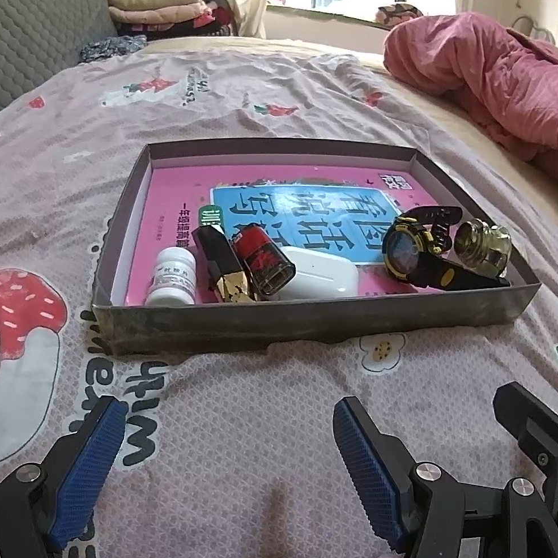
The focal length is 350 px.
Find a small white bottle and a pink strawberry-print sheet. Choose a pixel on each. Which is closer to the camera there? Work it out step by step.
Small white bottle: at (171, 277), depth ≈ 18.7 cm
Pink strawberry-print sheet: at (11, 238), depth ≈ 25.8 cm
Comparison: 18.7 < 25.8
Closer to the camera: small white bottle
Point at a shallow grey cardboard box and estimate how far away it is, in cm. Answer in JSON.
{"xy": [311, 317], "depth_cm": 18.0}
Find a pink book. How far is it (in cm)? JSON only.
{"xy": [180, 193], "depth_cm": 30.0}
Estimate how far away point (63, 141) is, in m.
0.398
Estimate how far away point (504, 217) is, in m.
0.317
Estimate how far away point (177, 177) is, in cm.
32.1
